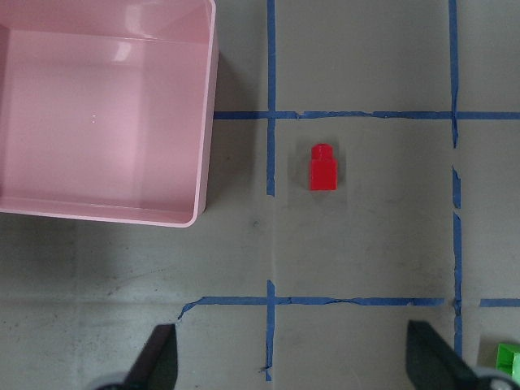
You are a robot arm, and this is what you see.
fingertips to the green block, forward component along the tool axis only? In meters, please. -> 0.290 metres
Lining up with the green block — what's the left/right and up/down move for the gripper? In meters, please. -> right by 0.294 metres; down by 0.173 metres
